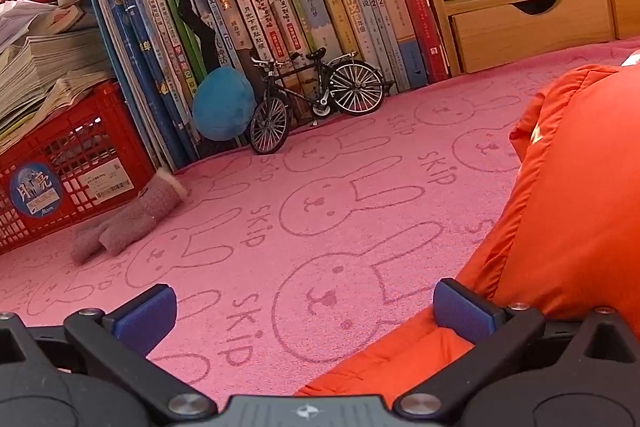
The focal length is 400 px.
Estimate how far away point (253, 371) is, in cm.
17.3
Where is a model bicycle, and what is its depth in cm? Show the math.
Location: (314, 99)
Edge pixels: (256, 106), (385, 88)
Apparent span = √((385 - 256)² + (106 - 88)²) = 130 px
Real span ≈ 14.8 cm
Depth = focal length · real span / apparent span = 400 · 14.8 / 130 = 45.5 cm
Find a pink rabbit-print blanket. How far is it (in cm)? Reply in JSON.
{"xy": [308, 221], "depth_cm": 27.5}
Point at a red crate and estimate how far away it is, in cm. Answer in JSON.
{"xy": [54, 178], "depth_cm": 44.1}
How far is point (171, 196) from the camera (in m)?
0.362
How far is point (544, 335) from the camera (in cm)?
8.3
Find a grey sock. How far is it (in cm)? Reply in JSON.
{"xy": [128, 226], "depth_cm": 34.4}
